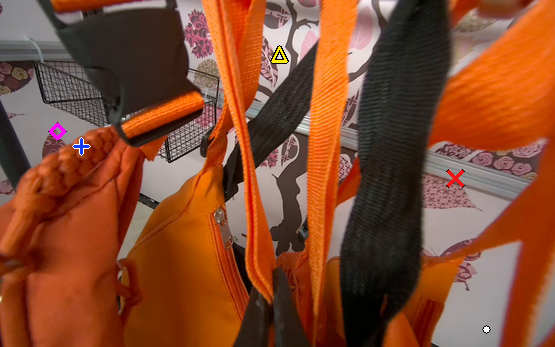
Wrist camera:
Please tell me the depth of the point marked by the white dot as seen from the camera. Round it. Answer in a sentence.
It's 52 cm away.

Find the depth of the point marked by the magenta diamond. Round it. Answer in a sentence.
The depth is 52 cm.

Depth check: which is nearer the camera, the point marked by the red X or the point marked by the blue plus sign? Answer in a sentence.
The point marked by the blue plus sign is closer to the camera.

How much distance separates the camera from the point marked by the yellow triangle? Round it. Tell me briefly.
Roughly 41 cm from the viewpoint.

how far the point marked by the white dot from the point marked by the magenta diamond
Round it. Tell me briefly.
Around 117 cm, point to point.

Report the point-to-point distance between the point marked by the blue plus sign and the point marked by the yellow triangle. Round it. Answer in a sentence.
They're about 37 cm apart.

